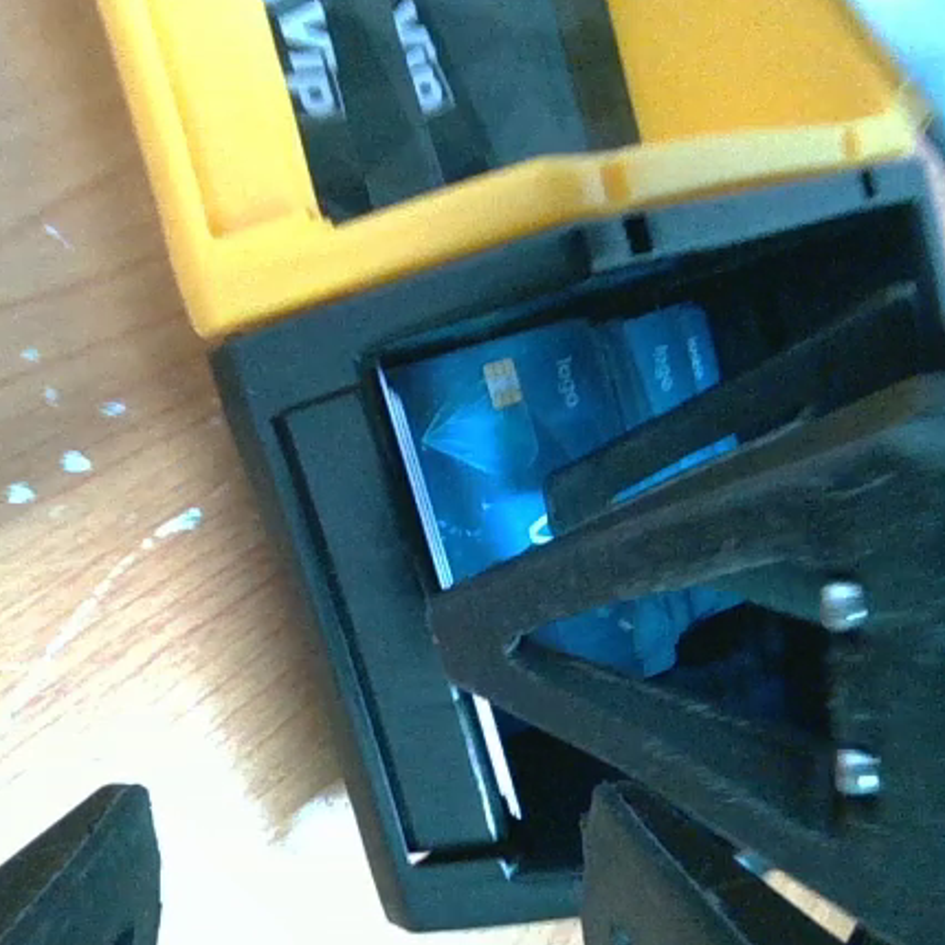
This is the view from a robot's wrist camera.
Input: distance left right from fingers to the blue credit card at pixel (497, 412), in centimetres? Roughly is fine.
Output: right: 3 centimetres
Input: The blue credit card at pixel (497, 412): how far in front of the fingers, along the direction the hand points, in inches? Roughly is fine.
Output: 5 inches
